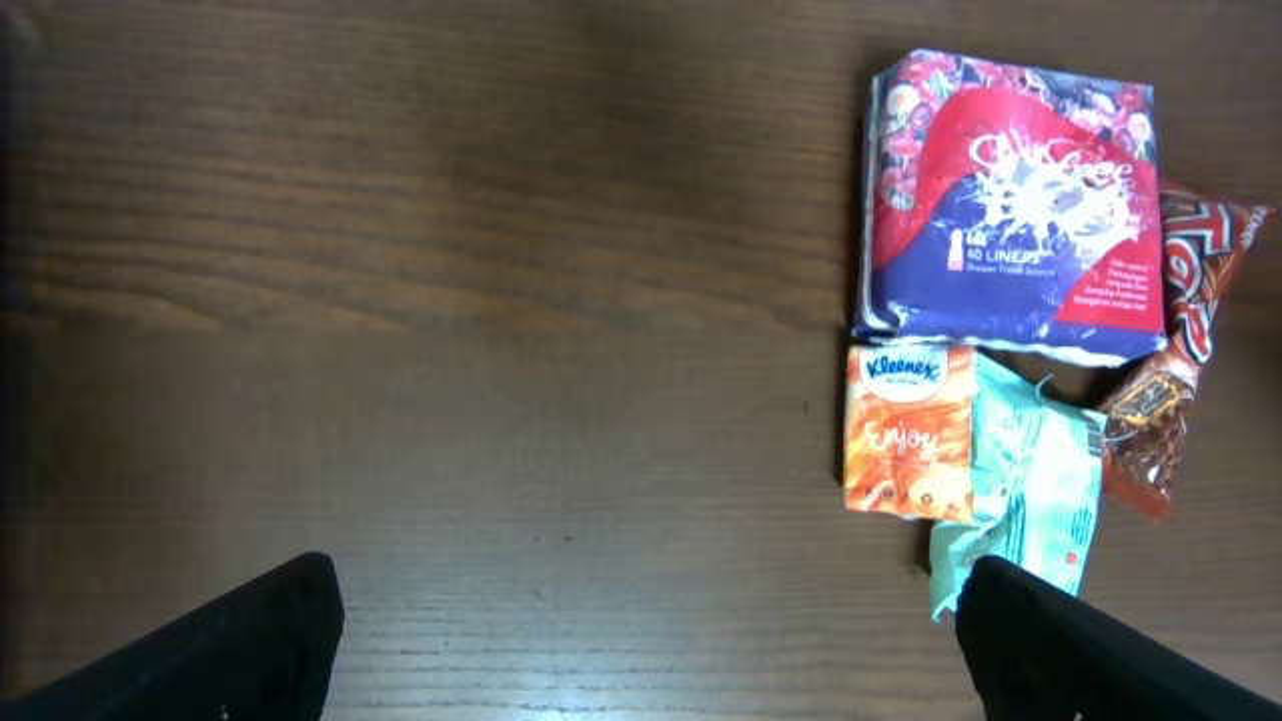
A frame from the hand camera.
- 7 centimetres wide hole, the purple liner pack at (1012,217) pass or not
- no
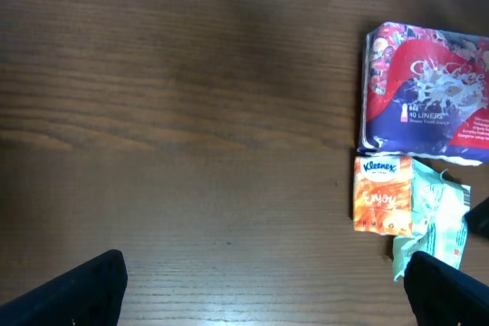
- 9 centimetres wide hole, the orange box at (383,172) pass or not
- yes
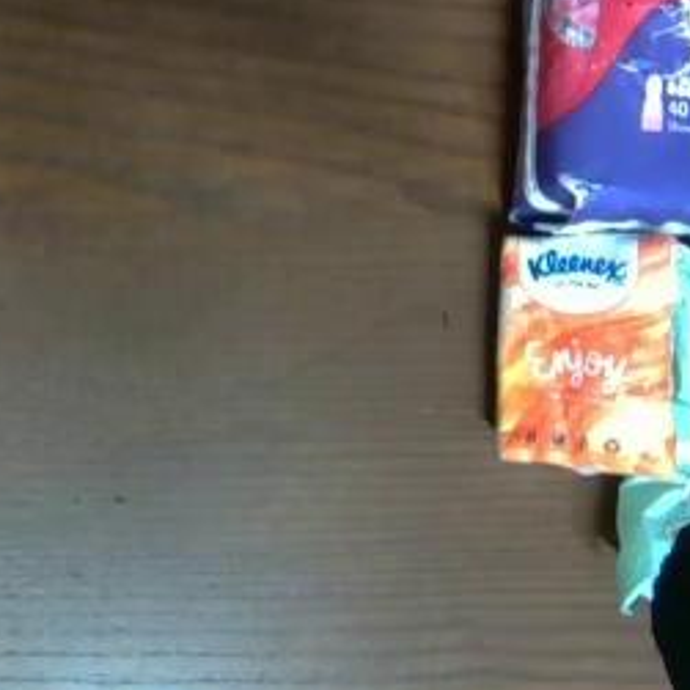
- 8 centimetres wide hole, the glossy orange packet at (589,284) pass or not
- yes
